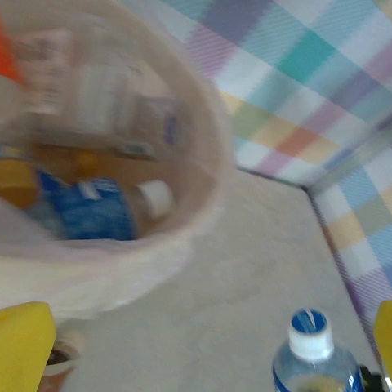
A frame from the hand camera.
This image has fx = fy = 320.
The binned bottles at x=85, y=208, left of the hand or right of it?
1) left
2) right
1
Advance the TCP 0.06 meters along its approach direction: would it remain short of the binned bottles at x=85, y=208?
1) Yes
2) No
1
